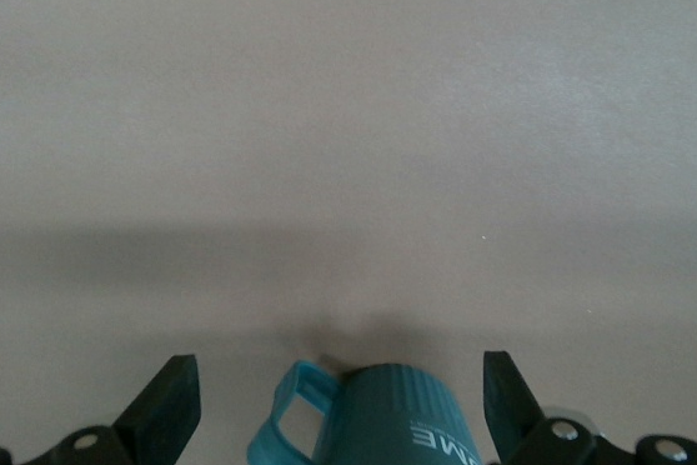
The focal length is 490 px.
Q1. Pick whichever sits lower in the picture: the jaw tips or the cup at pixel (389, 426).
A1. the cup at pixel (389, 426)

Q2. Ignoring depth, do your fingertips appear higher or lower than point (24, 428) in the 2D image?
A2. higher

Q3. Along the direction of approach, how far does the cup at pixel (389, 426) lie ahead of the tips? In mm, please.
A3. 23 millimeters

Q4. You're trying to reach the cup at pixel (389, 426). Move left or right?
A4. right

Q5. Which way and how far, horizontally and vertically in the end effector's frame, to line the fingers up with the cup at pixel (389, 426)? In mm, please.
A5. right by 17 millimeters, down by 39 millimeters

